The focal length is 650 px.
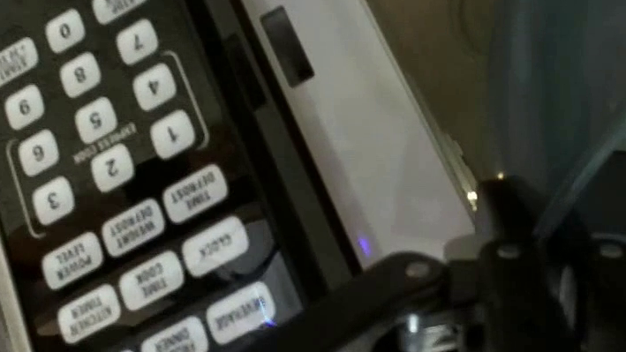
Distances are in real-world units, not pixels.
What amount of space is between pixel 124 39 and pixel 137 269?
67 mm

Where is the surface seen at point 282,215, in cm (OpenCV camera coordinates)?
(-0.7, 1.0, 17.1)

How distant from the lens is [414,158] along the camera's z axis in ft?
0.620

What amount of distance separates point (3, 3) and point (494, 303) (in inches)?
7.18

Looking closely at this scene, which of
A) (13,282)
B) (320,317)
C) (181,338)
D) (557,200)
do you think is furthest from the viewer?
(13,282)

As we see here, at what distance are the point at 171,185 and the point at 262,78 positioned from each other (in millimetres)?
45

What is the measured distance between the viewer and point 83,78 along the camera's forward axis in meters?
0.197

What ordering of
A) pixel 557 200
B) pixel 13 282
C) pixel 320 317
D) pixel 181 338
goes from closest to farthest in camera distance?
pixel 320 317 < pixel 557 200 < pixel 181 338 < pixel 13 282

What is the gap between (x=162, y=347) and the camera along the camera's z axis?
0.168 meters

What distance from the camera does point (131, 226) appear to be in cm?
18.0

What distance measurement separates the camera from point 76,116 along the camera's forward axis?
0.195 m

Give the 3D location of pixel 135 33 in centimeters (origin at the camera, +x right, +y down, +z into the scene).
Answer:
(-5.0, -4.1, 19.4)

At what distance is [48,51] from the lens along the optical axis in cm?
20.4

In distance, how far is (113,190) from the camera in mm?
185

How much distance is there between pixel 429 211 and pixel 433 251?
0.012 metres

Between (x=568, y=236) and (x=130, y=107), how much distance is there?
123mm

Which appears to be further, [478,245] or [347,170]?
[347,170]

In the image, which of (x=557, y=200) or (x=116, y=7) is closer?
(x=557, y=200)

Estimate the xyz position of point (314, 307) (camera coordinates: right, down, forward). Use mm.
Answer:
(1, 22, 111)

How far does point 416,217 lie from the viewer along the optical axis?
18.5 cm

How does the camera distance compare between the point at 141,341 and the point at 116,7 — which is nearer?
the point at 141,341

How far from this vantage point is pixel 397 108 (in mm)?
194

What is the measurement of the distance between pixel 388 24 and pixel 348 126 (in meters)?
0.038
